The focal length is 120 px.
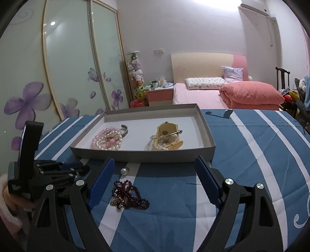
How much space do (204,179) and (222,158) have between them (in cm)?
13.7

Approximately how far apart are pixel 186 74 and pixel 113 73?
48.74 inches

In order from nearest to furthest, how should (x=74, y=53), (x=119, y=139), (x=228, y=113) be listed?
(x=119, y=139) < (x=228, y=113) < (x=74, y=53)

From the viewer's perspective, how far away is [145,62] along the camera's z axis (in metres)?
2.008

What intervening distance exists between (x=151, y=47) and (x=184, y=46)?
597 mm

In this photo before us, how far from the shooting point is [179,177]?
0.589 feet

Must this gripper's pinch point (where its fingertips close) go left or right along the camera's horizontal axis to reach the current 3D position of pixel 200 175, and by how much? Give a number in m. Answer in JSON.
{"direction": "right", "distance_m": 0.040}

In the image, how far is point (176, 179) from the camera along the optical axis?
0.177 metres

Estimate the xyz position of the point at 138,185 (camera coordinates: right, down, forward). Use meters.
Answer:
(-0.027, 0.098, 0.177)

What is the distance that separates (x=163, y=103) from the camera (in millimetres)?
2000

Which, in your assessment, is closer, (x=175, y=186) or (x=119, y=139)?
(x=175, y=186)

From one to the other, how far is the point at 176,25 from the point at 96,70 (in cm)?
157.5

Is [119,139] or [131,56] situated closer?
[119,139]

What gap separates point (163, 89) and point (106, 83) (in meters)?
0.887

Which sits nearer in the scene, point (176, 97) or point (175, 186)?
point (175, 186)

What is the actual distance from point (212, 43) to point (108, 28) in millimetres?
1815

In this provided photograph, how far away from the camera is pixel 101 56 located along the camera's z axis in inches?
53.36

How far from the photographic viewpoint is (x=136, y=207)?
14.3cm

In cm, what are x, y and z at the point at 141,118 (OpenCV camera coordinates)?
(-4.3, -2.4, 38.4)

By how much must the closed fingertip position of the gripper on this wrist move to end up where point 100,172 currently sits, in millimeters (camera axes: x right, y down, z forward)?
(-45, 1, -45)

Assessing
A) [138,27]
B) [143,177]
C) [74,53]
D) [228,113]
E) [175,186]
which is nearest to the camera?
[175,186]

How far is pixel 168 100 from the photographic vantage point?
194.1cm

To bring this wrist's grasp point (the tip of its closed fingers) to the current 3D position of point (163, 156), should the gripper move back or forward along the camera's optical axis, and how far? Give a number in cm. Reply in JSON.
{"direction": "forward", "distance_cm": 7.1}

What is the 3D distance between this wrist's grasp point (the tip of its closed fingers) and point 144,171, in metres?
0.089

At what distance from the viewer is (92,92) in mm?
1296

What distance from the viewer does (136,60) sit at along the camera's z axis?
1844mm

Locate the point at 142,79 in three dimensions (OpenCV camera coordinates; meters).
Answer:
(-0.232, -0.832, 2.048)
